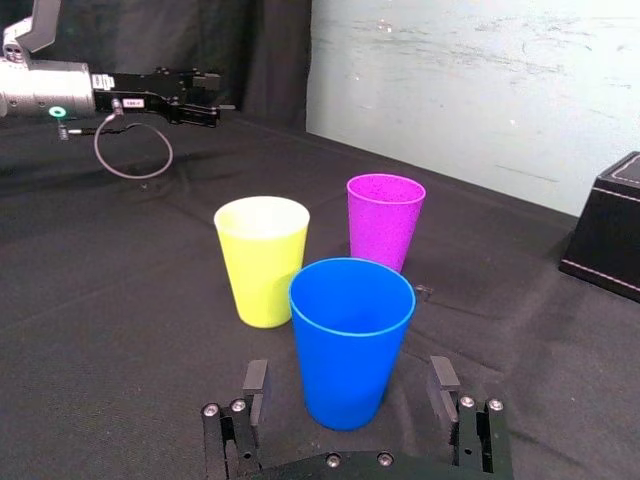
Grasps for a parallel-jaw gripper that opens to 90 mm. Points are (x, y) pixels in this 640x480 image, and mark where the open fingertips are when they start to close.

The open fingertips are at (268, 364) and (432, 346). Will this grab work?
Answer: Yes

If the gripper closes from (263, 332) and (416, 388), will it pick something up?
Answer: Yes

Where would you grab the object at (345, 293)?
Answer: [[269, 326], [426, 343]]

